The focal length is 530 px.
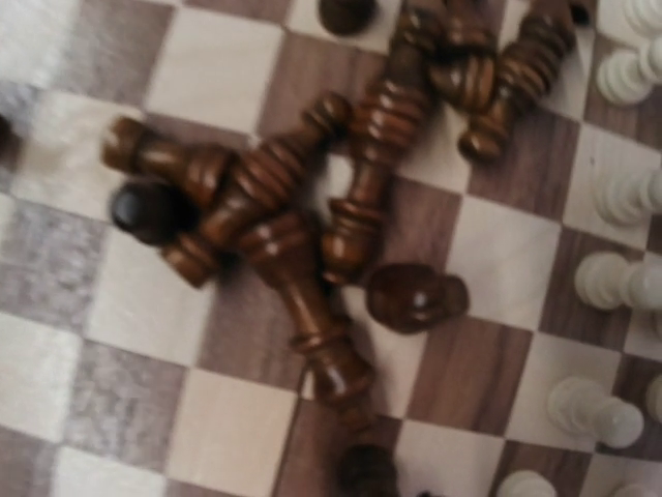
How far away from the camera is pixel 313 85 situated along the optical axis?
135mm

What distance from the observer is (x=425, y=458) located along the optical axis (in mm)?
134

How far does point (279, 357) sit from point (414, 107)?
0.07m

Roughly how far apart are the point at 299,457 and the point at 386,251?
0.190ft

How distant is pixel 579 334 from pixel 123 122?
5.23 inches

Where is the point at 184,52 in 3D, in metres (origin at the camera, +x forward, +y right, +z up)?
(0.133, -0.037, 0.052)

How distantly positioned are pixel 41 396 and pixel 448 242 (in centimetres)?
11.5

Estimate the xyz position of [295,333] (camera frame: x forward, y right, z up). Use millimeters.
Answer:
(131, -8, -21)

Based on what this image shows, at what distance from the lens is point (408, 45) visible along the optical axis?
117mm

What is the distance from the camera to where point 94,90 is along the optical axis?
13.1 cm

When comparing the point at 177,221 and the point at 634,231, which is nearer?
the point at 177,221

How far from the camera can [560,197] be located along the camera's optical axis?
0.14m

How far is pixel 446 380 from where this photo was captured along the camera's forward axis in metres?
0.14

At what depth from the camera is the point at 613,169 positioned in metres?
0.14

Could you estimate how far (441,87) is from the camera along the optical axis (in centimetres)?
12.7

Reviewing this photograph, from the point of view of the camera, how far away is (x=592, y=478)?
13.8 cm

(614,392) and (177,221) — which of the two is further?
(614,392)

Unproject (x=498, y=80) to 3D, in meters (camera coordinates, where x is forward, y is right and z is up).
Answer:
(0.125, 0.043, 0.042)

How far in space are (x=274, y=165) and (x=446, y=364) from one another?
0.07m

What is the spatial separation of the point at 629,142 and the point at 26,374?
18.2cm
